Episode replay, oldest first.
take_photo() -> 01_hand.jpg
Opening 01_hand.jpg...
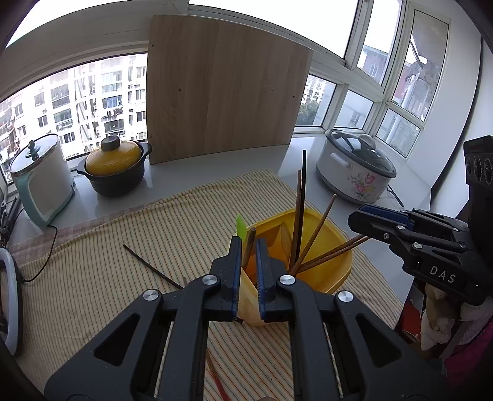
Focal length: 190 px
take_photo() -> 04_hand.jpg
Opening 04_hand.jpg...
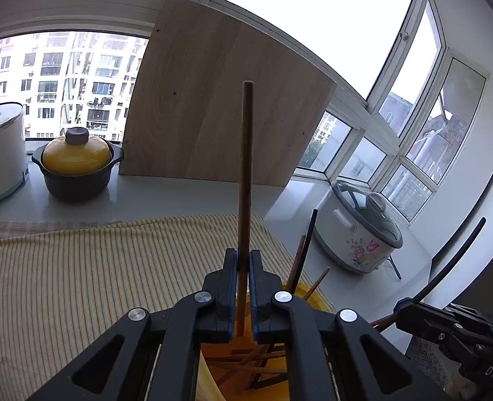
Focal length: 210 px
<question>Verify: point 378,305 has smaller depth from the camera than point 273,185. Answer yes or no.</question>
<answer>Yes</answer>
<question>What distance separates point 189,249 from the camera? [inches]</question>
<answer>14.0 inches</answer>
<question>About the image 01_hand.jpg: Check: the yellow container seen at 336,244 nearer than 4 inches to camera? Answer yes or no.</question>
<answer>No</answer>
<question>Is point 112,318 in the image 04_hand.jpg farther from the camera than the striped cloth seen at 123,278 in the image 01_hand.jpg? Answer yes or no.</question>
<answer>No</answer>
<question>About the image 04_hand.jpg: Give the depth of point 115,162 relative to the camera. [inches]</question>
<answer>13.3 inches</answer>
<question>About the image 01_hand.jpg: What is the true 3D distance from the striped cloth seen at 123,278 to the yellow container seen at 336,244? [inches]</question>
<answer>13.2 inches</answer>
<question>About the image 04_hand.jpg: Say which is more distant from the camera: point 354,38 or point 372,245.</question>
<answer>Point 354,38</answer>
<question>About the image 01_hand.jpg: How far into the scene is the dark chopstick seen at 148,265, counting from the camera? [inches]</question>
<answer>10.7 inches</answer>
